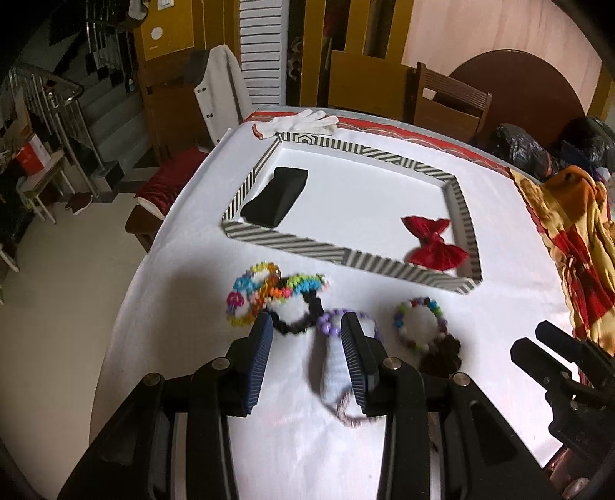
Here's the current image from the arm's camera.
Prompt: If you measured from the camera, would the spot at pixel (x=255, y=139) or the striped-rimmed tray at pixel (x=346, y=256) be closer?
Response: the striped-rimmed tray at pixel (x=346, y=256)

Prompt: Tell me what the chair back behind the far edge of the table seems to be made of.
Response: It seems to be made of wood.

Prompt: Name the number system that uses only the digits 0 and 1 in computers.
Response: Binary

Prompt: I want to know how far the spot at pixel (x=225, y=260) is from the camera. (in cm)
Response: 27.2 cm

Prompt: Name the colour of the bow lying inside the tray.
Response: The bow is red.

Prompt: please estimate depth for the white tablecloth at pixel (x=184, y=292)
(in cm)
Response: 24.6 cm

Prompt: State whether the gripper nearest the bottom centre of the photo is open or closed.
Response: The gripper is open, with its two fingers spread apart.

